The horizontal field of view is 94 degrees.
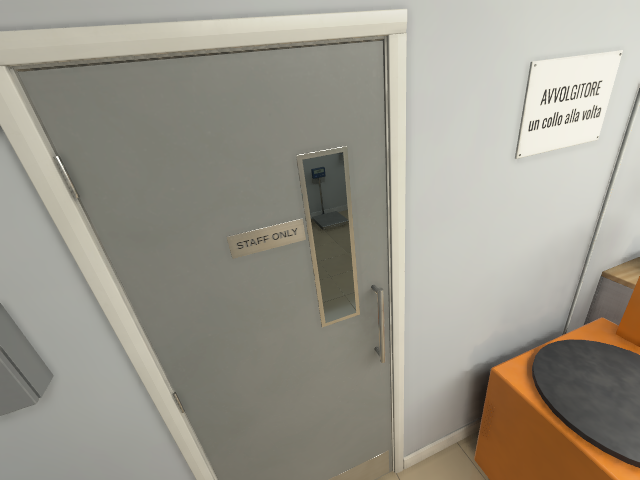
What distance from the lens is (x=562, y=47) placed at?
3.112ft

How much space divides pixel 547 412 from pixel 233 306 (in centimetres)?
122.1

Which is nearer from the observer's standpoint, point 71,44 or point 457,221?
point 71,44

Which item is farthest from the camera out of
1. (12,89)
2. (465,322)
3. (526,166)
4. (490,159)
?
(465,322)

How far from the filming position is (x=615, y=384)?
1148 mm

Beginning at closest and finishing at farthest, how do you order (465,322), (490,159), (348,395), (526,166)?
(490,159) < (526,166) < (348,395) < (465,322)

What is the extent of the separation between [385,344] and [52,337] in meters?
1.061

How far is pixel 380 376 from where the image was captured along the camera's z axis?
1270 mm

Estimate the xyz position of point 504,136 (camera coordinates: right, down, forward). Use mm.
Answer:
(625, -351, 1005)

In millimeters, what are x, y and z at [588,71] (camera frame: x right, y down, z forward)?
(915, -574, 1011)

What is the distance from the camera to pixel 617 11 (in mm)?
969

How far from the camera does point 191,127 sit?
0.685m

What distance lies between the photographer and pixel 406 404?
1416mm

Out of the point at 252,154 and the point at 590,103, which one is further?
the point at 590,103

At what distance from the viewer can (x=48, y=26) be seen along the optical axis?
0.546 metres

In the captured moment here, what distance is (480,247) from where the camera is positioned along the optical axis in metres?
1.174

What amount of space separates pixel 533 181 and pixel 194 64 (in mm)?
1205

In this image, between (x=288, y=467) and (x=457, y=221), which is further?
(x=288, y=467)

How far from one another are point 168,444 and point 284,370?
17.91 inches

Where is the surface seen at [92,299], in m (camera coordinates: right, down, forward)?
(-0.576, 0.151, 0.752)

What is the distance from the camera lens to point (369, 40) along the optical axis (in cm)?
75.2

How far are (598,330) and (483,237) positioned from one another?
867mm

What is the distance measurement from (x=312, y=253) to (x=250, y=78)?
19.52 inches
